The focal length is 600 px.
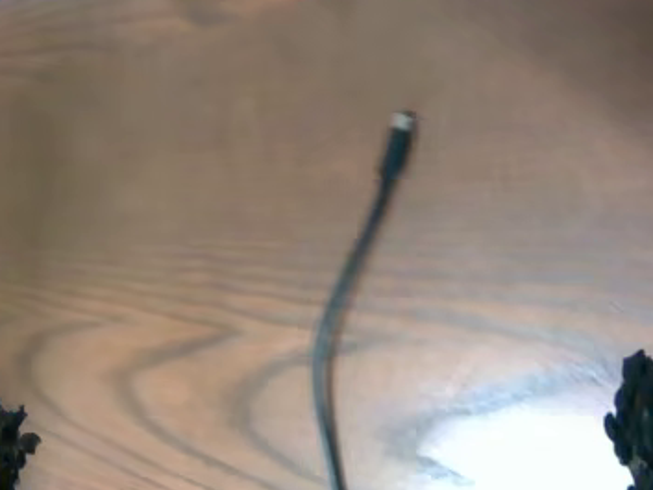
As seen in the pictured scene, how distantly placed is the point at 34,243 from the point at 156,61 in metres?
0.17

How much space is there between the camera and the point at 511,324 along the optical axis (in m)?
0.25

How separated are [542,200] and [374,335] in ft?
0.31

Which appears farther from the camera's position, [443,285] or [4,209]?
[4,209]

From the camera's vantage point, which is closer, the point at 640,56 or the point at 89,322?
the point at 640,56

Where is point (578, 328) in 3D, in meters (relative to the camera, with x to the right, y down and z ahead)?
(0.095, 0.031, 0.235)

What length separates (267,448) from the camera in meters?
0.31

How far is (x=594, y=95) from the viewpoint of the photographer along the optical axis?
9.24 inches

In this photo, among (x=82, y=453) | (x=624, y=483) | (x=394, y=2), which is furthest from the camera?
(x=82, y=453)

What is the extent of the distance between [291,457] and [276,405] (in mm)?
26

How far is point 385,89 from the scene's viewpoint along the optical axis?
0.926 feet

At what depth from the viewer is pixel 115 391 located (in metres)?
0.38

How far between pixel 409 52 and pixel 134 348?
239mm

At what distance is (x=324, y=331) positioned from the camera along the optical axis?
29.5cm

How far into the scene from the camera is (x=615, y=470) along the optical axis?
227 millimetres

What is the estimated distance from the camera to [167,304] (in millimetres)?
356

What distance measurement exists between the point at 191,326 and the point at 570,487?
8.11 inches

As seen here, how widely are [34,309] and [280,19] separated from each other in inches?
10.93

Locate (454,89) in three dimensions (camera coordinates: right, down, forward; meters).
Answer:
(0.056, -0.068, 0.264)

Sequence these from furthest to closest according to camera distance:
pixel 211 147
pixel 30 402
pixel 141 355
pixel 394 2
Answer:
pixel 30 402 → pixel 141 355 → pixel 211 147 → pixel 394 2

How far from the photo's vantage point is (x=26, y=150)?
0.44 meters

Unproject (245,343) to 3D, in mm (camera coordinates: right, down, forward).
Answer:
(-44, 52, 322)

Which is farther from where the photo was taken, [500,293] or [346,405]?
[346,405]
